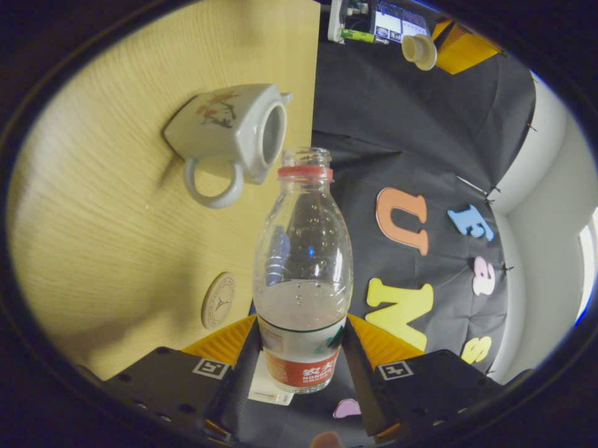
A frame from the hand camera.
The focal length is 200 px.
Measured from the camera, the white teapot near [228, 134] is 12 cm away.
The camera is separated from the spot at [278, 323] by 10 cm.
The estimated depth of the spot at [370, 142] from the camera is 104 cm.
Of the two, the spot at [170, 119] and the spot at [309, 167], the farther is the spot at [170, 119].
